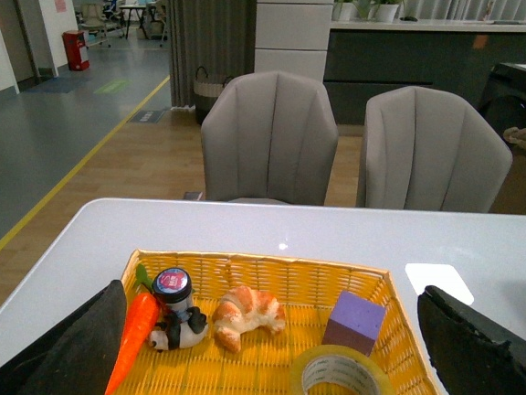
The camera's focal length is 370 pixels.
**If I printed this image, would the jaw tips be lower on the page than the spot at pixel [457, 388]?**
no

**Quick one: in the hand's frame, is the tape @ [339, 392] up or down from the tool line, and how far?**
down: 0.322 meters

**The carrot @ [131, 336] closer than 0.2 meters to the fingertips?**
no

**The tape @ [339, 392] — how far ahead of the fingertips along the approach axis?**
0.190 meters

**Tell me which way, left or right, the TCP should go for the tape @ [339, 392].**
right

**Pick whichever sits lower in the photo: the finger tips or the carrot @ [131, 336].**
the carrot @ [131, 336]

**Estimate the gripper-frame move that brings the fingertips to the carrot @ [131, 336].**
left: 0.130 meters / down: 0.267 meters / forward: 0.226 meters

